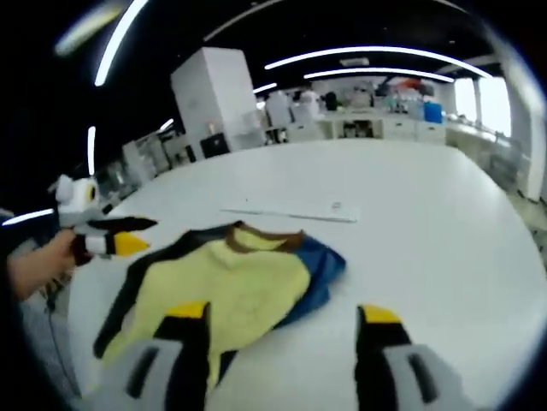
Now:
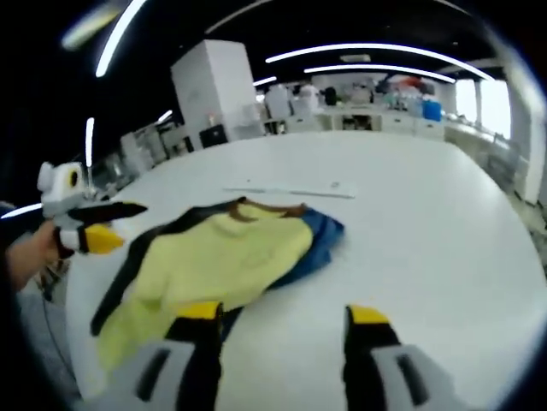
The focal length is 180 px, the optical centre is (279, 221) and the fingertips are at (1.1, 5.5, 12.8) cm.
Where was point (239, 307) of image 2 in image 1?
[233, 350]
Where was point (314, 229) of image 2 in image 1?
[312, 269]
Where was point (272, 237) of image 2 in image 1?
[268, 273]
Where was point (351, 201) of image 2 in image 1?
[353, 225]
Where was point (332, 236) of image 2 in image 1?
[332, 273]
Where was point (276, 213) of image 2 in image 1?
[274, 242]
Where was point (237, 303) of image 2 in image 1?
[231, 346]
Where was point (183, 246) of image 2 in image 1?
[179, 274]
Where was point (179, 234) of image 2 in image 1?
[175, 260]
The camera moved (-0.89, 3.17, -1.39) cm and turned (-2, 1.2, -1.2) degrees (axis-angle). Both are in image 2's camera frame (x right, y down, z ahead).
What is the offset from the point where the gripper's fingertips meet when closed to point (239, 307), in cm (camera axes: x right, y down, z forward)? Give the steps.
Match in image 1: (233, 350)
Lens distortion: too large to triangulate
Estimated depth ≈ 16.0 cm
Right of the camera ≈ -4.0 cm
Down from the camera ≈ 8.4 cm
From the fingertips = (right, down, depth) - fingertips = (-4.0, 8.4, 16.0) - (1.1, 5.5, 12.8) = (-5.1, 2.9, 3.2) cm
Between the fingers? no
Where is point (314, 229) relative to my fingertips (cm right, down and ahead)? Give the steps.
Match in image 1: (312, 269)
Lens distortion: small
Without the rotation = (312, 269) rotated by (2, -1.2, 1.2) degrees = (307, 263)
Disparity in y = 263 - 229 = 34 px
Pixels from centre = 263 - 221 = 42 px
Depth = (focal length × move down - pixels from centre × move ahead) / disparity = (180 × 3.17 - 42 × (-1.39)) / 34 = (570.6 - (-58.38)) / 34 = 628.98 / 34 = 18.5 cm
Right of the camera = (x - centre x) × depth / focal length = (314 - 279) × 18.5 / 180 = 3.6 cm
Down from the camera = (y - centre y) × depth / focal length = (229 - 221) × 18.5 / 180 = 0.8 cm
From the fingertips = (right, down, depth) - fingertips = (3.6, 0.8, 18.5) - (1.1, 5.5, 12.8) = (2.5, -4.7, 5.7) cm
Between the fingers? no
